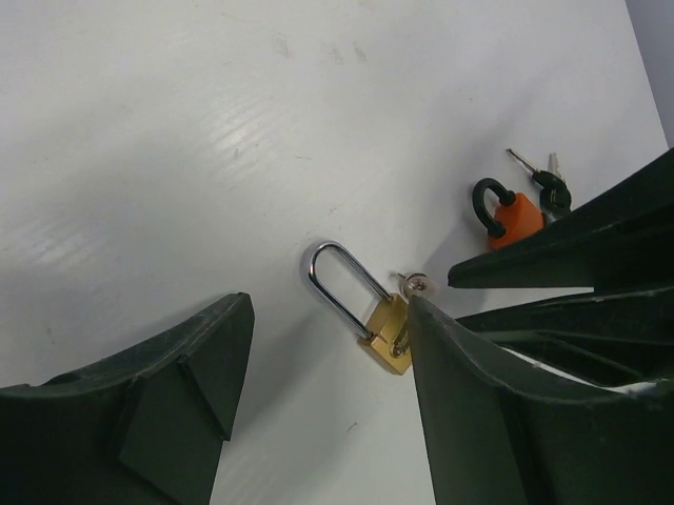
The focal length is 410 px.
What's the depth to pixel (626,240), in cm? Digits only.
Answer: 16.1
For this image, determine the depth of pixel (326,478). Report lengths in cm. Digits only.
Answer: 17.4
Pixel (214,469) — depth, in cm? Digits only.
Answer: 10.8
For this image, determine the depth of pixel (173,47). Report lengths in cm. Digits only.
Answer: 14.9
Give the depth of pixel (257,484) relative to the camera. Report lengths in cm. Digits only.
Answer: 15.5
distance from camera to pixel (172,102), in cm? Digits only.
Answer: 14.7
